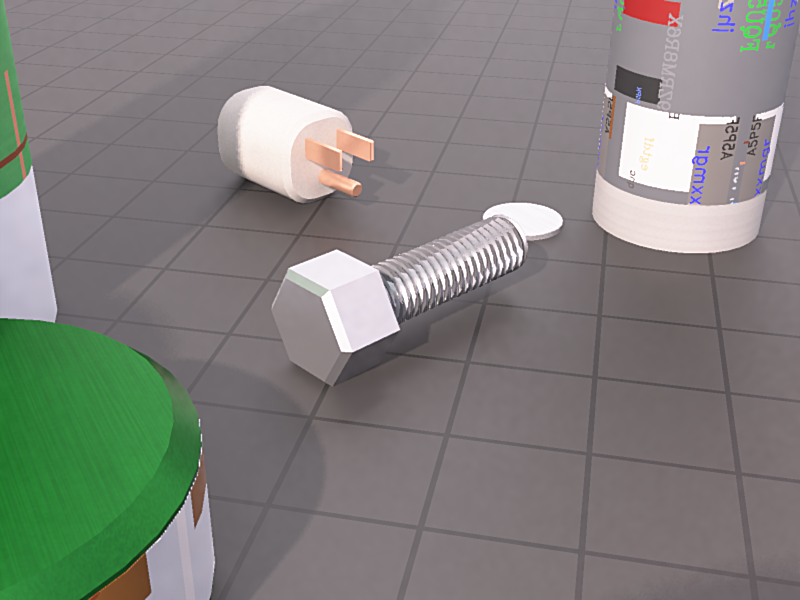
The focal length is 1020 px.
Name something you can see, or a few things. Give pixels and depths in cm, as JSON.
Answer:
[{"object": "charger", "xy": [290, 144], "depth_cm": 30.9}]

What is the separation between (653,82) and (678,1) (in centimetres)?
2.3

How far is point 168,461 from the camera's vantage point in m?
0.152

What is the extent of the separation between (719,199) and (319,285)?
0.129 meters

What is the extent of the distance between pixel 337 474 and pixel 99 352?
0.055 meters

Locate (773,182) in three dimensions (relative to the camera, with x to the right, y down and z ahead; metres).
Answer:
(0.127, -0.040, 0.344)

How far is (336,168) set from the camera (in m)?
0.305

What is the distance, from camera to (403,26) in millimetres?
532

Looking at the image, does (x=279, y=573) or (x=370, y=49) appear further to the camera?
(x=370, y=49)

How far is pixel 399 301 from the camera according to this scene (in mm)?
239

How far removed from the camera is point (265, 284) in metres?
0.276

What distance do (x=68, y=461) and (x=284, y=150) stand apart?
17.4 cm

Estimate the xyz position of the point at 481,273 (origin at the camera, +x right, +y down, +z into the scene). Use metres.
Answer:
(0.021, -0.007, 0.256)

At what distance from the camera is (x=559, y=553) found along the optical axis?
0.185 m

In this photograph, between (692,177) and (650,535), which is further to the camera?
(692,177)

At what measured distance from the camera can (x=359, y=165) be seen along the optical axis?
0.355 metres

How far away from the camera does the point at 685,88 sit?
0.274 meters
